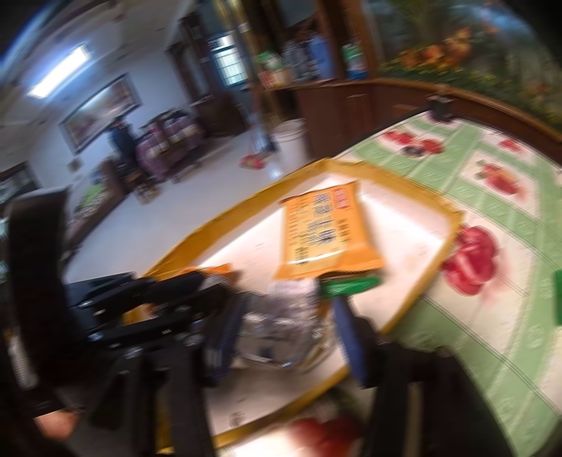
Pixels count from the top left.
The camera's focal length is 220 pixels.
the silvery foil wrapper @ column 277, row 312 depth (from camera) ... 0.147 m.
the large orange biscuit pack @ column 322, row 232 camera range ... 0.165 m.
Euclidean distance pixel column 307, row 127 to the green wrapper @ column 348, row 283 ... 1.649 m.
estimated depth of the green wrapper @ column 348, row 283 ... 0.158 m.
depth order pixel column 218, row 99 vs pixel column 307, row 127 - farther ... Pixel column 218, row 99.
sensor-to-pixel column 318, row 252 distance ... 0.154 m.
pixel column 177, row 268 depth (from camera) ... 0.219 m.
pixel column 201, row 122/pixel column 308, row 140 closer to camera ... Pixel column 308, row 140.
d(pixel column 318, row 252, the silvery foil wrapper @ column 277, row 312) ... 0.052 m.
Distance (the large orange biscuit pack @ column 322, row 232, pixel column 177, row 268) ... 0.163 m.
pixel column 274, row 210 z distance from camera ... 0.256 m.
